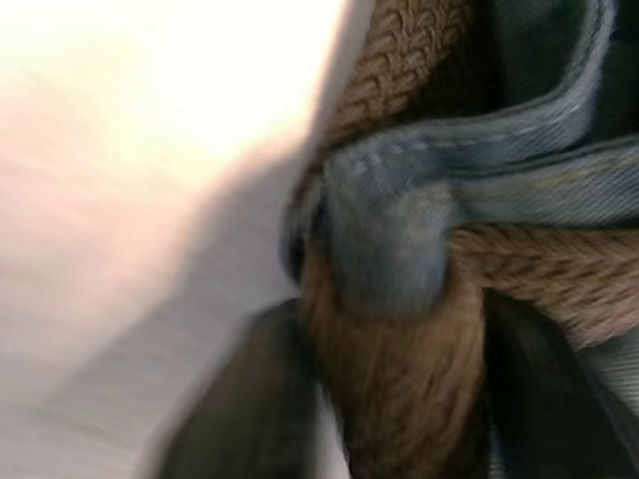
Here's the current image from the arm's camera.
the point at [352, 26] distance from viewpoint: 10.6cm
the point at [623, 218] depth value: 8.3cm
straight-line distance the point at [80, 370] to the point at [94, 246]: 2.1cm
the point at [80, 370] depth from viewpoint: 9.2cm
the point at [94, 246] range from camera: 9.3cm
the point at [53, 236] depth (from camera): 9.1cm
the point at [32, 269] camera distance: 9.0cm
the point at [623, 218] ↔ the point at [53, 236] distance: 9.2cm
